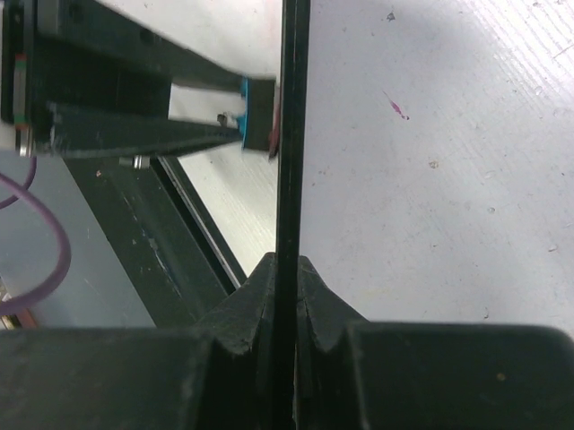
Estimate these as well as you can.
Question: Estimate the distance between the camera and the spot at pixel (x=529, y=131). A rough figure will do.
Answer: ~0.21 m

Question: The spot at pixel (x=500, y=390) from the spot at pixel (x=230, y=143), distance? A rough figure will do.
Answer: ~0.21 m

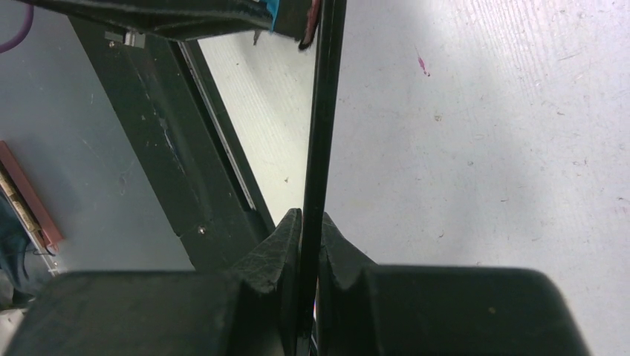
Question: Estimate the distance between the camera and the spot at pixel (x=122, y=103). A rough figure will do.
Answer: ~0.40 m

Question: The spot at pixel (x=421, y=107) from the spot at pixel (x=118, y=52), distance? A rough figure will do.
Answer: ~0.35 m

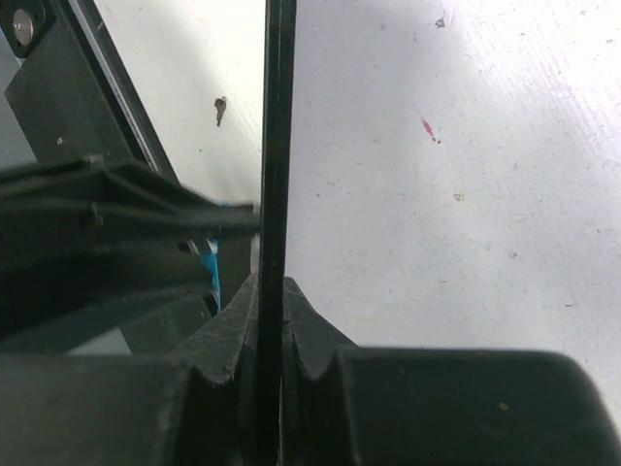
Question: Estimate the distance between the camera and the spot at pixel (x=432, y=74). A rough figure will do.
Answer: ~0.24 m

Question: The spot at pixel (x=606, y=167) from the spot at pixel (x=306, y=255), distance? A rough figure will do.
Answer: ~0.18 m

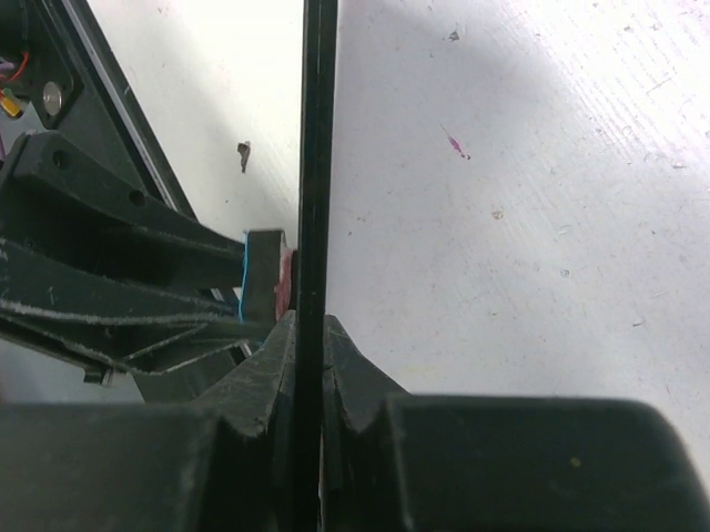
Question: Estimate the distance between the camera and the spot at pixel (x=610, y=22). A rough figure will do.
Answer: ~0.22 m

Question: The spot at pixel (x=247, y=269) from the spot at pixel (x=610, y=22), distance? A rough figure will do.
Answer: ~0.19 m

